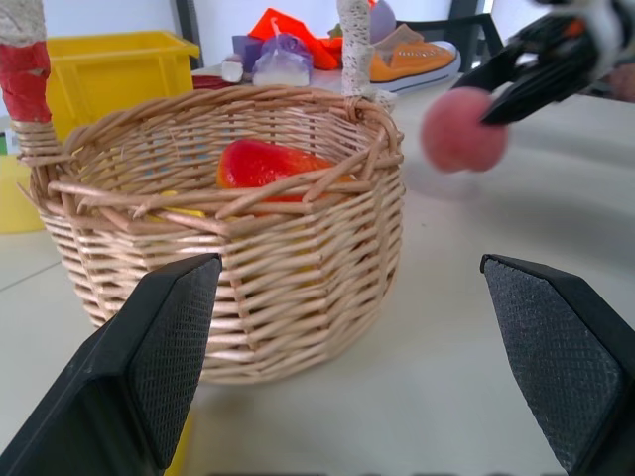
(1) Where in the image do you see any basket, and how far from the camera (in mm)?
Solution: <249, 269>, 158 mm
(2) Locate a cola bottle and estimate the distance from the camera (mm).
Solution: There isn't a cola bottle in this view.
